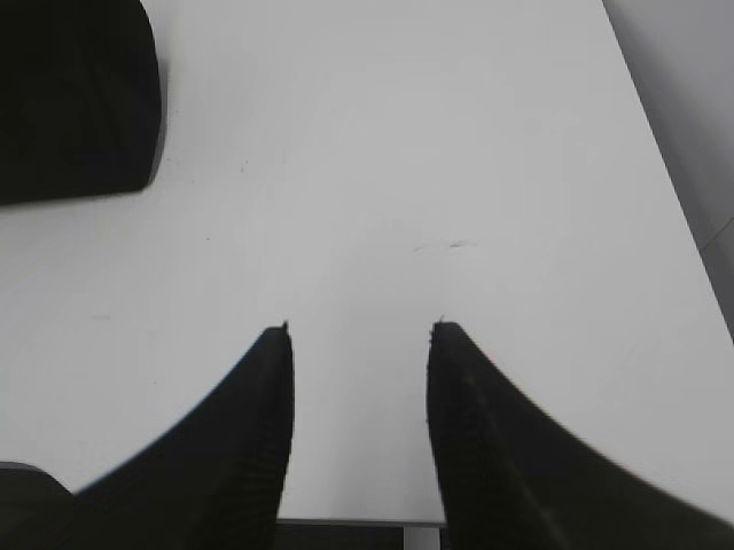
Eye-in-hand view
Am I, at my fingertips, closer than 7 inches to the bag at (x=69, y=93)?

No.

